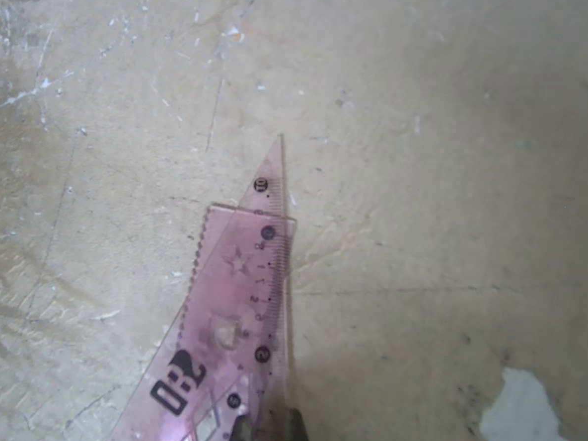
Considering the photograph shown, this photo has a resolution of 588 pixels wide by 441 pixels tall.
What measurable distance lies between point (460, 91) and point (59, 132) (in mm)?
140

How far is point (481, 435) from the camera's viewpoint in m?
0.094

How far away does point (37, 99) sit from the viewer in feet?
0.406

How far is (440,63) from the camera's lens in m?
0.114

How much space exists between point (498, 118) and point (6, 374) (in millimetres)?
181

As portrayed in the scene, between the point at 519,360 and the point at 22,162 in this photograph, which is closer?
the point at 519,360

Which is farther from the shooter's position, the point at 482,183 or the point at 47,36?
the point at 47,36

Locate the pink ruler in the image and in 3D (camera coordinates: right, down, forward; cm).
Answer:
[238, 277], at (-1.8, 1.7, 10.6)

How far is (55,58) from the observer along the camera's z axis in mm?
126

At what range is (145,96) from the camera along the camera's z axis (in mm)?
120

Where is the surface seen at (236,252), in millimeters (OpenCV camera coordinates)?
(-19, 10, 108)

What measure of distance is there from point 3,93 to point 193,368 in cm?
12.7

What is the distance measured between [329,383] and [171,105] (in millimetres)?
102

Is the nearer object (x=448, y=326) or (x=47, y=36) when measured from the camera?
(x=448, y=326)

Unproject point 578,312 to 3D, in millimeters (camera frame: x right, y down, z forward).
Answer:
(76, 24, 98)

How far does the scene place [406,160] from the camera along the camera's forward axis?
109mm

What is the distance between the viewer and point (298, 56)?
11.8 centimetres

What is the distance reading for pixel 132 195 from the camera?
0.374 feet
